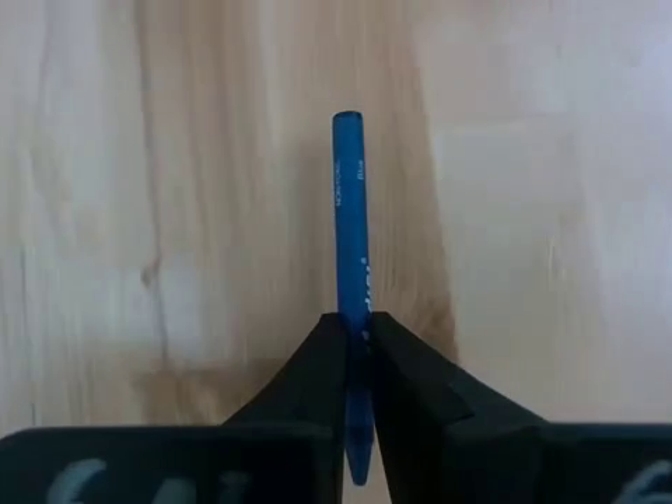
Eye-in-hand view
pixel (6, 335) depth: 105 mm
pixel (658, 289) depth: 129 mm
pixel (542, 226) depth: 127 mm
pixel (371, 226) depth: 120 mm
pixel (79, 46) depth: 114 mm
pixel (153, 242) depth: 112 mm
